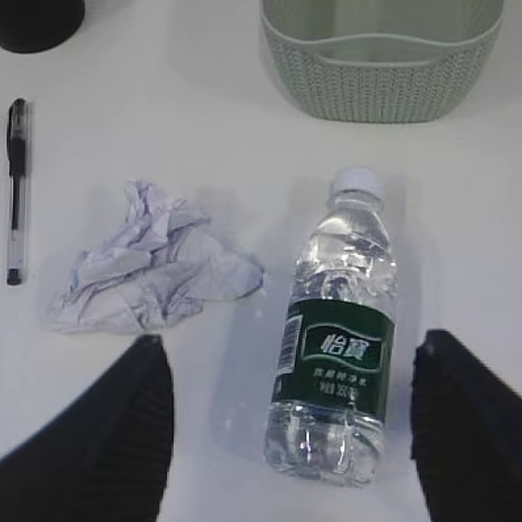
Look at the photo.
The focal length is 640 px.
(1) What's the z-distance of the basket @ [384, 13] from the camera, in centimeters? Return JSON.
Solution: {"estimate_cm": 50.3}
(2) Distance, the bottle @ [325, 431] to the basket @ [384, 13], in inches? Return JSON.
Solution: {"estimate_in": 12.9}
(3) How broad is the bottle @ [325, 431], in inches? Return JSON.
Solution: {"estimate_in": 2.2}
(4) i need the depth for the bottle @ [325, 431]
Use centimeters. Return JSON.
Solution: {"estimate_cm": 31.0}
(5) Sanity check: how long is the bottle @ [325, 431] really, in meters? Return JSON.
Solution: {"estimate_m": 0.177}
